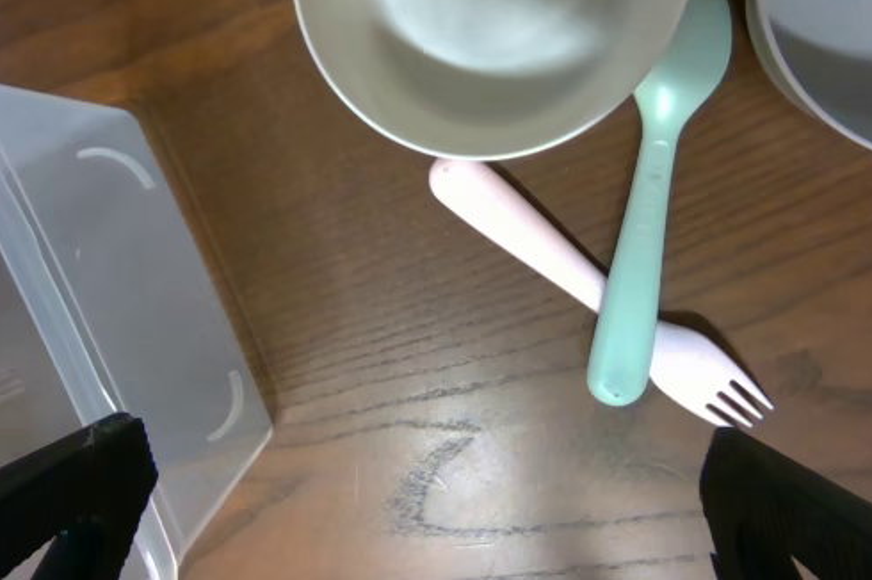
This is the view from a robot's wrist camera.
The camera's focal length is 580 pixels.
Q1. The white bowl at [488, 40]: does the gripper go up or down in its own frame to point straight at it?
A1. up

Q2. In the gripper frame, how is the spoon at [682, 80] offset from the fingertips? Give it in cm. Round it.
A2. 9 right, 4 up and 14 forward

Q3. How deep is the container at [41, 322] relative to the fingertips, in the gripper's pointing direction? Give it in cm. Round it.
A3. 6

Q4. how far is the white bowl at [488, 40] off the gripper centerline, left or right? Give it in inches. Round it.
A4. 1 right

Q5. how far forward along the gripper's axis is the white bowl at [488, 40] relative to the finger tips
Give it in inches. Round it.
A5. 6

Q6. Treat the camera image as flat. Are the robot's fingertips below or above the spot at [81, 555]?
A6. Above

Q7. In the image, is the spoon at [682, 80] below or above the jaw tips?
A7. Above

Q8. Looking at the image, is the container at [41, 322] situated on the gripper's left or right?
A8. left

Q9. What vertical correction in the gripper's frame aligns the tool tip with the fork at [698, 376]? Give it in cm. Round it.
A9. 6 down

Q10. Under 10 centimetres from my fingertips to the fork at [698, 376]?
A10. Nope

